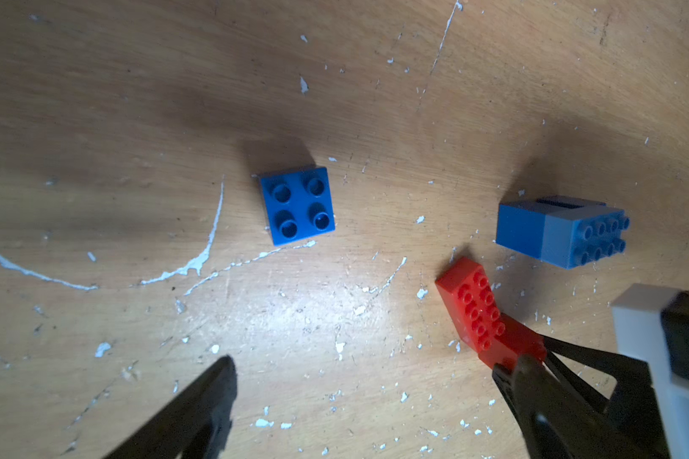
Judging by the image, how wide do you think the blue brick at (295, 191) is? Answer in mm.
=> 31mm.
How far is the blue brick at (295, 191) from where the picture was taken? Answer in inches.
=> 5.4in.
